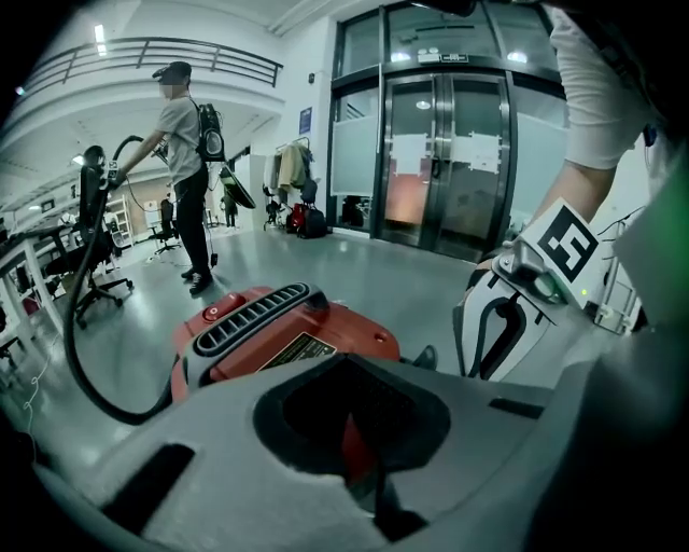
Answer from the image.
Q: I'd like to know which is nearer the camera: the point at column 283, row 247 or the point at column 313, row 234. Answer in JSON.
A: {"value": "point at column 283, row 247"}
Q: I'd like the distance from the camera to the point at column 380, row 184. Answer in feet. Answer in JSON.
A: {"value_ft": 7.1}
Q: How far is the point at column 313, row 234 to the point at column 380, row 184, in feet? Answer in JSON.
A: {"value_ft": 4.1}
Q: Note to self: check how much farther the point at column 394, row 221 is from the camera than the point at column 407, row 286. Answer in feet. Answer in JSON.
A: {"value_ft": 3.6}
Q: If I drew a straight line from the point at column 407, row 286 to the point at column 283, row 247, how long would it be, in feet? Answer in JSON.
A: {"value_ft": 4.9}
